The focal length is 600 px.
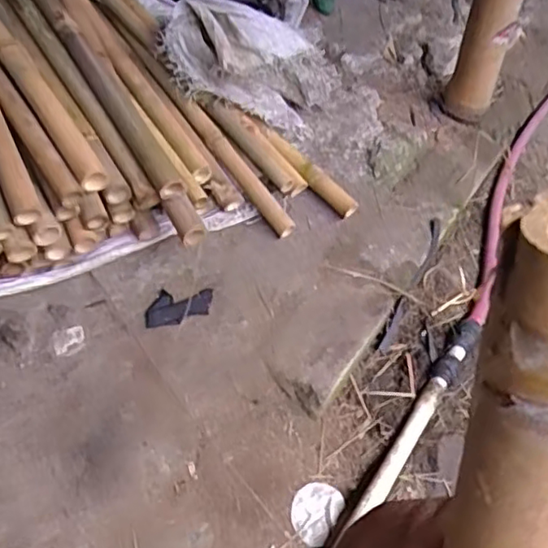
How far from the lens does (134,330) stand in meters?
0.733

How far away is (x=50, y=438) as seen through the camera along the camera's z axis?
632 mm

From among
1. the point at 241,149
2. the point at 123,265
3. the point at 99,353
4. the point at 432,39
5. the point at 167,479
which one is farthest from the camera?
the point at 432,39

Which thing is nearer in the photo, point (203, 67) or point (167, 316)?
point (167, 316)

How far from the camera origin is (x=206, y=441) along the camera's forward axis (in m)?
0.671

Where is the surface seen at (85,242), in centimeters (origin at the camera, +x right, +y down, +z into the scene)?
(-22.4, -3.7, 72.3)

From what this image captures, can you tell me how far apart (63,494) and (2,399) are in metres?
0.128

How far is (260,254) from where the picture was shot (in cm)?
82.5

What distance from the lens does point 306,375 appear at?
71.1 centimetres

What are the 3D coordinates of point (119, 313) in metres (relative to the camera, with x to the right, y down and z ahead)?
(-0.188, 0.048, 0.740)

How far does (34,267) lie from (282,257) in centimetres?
31.5

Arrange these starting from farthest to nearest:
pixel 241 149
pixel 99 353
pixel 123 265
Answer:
pixel 241 149 → pixel 123 265 → pixel 99 353

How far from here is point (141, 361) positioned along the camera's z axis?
2.272 ft

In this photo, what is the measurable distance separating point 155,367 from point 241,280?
16.6 cm

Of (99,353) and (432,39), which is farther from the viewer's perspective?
(432,39)

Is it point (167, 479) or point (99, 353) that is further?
point (99, 353)

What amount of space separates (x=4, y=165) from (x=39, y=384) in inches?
9.70

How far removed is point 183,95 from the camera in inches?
35.66

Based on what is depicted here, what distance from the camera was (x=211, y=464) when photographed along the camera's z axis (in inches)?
26.12

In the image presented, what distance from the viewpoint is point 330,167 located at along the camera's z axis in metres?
0.961

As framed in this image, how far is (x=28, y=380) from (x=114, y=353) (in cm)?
9.5

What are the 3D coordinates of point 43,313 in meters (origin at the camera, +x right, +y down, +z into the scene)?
(-0.271, 0.046, 0.717)

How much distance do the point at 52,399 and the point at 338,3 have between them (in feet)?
3.377
